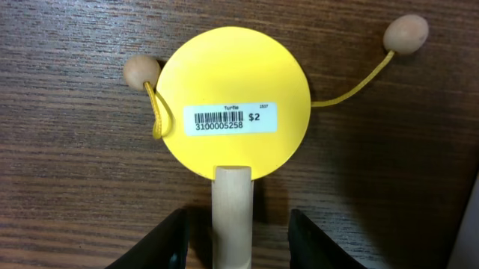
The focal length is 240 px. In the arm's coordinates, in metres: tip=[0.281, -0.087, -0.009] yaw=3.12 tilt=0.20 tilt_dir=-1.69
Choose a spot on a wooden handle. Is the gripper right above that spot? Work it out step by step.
Wooden handle: pixel (232, 185)
Where the gripper would land: (237, 221)
Error right in the image ≈ -0.001 m
Error up in the image ≈ 0.021 m
Image right, in the arm's axes = (cos(yaw), sin(yaw)) = (cos(3.12), sin(3.12)) = (-1.000, 0.022)
Image up, in the arm's axes = (-sin(yaw), cos(yaw)) = (-0.022, -1.000)
Move = error right × image right + error up × image up = -0.001 × (-1.000, 0.022) + 0.021 × (-0.022, -1.000) = (0.001, -0.021) m
Goal = tip + move = (0.281, -0.087) + (0.001, -0.021) = (0.282, -0.108) m
Distance to move = √(0.001² + (-0.021)²) = 0.021 m
Lined up (within 0.02 m)? 0.021 ≥ 0.02, so no
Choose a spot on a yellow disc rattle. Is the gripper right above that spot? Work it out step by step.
Yellow disc rattle: pixel (232, 104)
Where the gripper would land: (237, 221)
Error right in the image ≈ -0.002 m
Error up in the image ≈ 0.047 m
Image right, in the arm's axes = (cos(yaw), sin(yaw)) = (cos(3.12), sin(3.12)) = (-1.000, 0.022)
Image up, in the arm's axes = (-sin(yaw), cos(yaw)) = (-0.022, -1.000)
Move = error right × image right + error up × image up = -0.002 × (-1.000, 0.022) + 0.047 × (-0.022, -1.000) = (0.001, -0.047) m
Goal = tip + move = (0.281, -0.087) + (0.001, -0.047) = (0.282, -0.134) m
Distance to move = √(0.001² + (-0.047)²) = 0.047 m
Lined up (within 0.02 m)? 0.047 ≥ 0.02, so no
